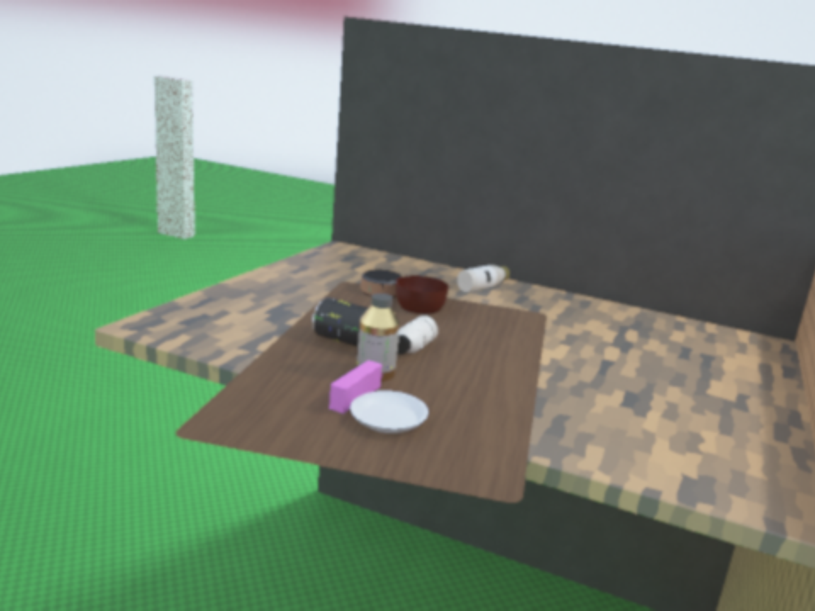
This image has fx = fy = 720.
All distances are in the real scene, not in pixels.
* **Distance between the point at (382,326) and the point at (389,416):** 14.0 cm
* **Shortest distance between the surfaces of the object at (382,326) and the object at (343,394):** 1.0 cm
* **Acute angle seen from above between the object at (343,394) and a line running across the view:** 62°
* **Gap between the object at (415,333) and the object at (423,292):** 10.8 cm
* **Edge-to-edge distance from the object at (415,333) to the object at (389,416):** 14.3 cm
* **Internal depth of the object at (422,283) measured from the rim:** 4.5 cm
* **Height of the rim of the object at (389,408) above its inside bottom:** 1.2 cm
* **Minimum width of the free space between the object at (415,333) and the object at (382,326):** 4.0 cm
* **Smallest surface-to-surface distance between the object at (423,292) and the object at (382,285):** 1.3 cm
